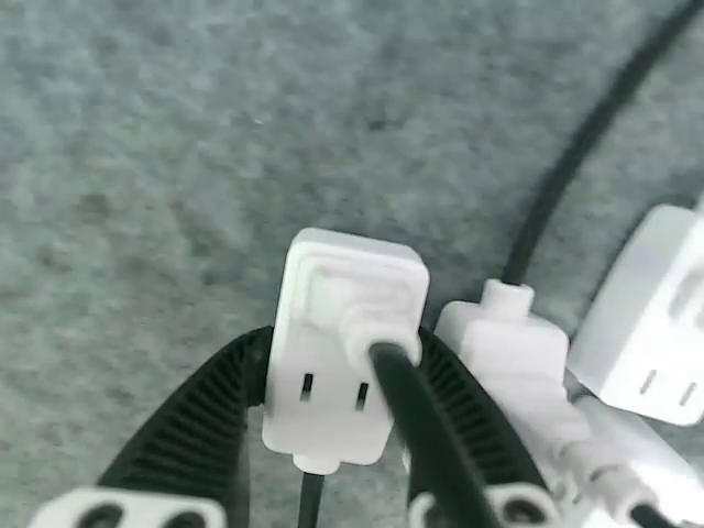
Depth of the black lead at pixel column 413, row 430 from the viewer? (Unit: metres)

about 0.07 metres

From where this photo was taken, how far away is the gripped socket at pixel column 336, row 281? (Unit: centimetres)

about 11 centimetres

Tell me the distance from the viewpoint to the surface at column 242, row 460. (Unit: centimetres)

about 9 centimetres

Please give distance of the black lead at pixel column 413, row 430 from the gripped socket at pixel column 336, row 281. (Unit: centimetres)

about 4 centimetres

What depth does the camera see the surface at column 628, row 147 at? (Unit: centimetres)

about 12 centimetres

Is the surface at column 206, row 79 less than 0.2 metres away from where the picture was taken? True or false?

true

